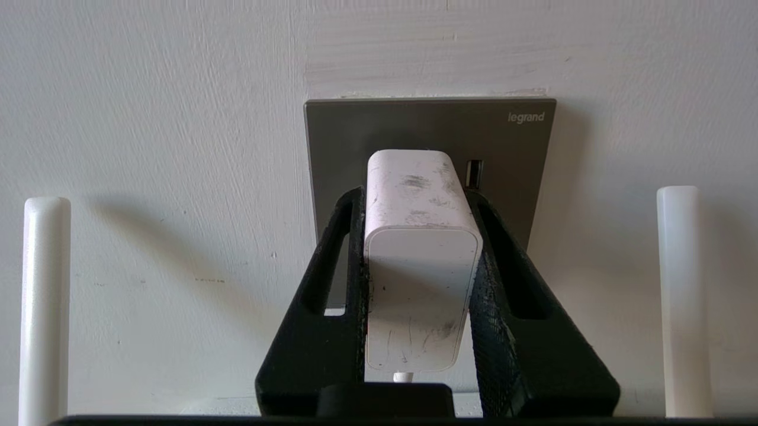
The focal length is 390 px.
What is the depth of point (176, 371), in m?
0.20
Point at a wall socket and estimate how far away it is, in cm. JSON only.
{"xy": [426, 126], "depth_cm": 14.3}
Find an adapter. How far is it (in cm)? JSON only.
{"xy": [417, 265], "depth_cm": 9.9}
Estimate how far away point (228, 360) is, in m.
0.20
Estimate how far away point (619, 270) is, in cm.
18.3
